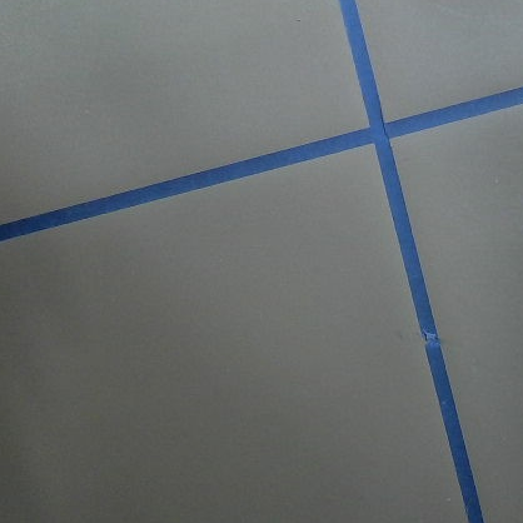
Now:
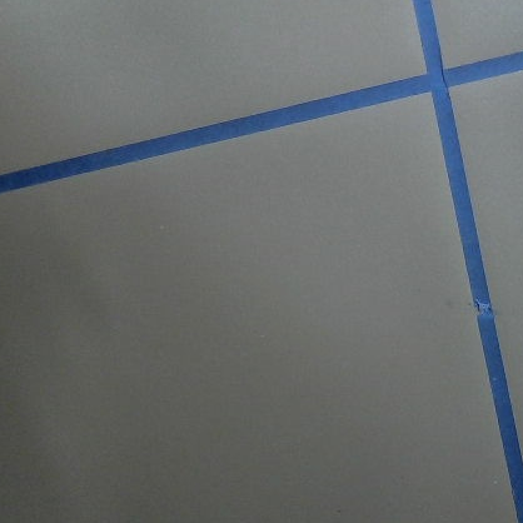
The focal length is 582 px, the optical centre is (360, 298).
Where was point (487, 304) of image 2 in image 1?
[433, 334]
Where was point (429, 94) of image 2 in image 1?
[372, 145]
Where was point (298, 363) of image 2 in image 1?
[262, 393]
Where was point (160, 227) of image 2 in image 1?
[132, 272]
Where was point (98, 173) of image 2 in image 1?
[74, 224]
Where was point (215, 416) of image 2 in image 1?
[187, 445]
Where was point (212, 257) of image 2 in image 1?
[179, 298]
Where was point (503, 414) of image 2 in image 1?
[453, 435]
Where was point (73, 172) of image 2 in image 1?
[51, 224]
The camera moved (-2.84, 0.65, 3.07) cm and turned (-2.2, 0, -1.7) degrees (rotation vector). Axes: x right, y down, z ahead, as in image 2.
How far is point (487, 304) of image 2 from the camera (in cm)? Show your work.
Same point in image 1: (433, 334)
Lens distortion: small
Corrected for the turn = (433, 334) rotated by (2.2, 0, 1.7) degrees = (432, 314)
Parallax in x = 432 − 487 = -55 px
Pixels from centre = 432 − 360 = 72 px
Depth = (focal length × move right − pixels from centre × move ahead) ÷ parallax = (582 × (-2.84) − 72 × 3.07) ÷ (-55) = (-1652.88 − 221.04) ÷ (-55) = -1873.92 ÷ (-55) = 34.1 cm
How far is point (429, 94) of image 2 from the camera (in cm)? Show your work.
Same point in image 1: (372, 145)
Lens distortion: small
Corrected for the turn = (372, 145) rotated by (2.2, 0, 1.7) degrees = (377, 121)
Parallax in x = 377 − 429 = -52 px
Pixels from centre = 377 − 360 = 17 px
Depth = (focal length × move right − pixels from centre × move ahead) ÷ parallax = (582 × (-2.84) − 17 × 3.07) ÷ (-52) = (-1652.88 − 52.19) ÷ (-52) = -1705.07 ÷ (-52) = 32.8 cm
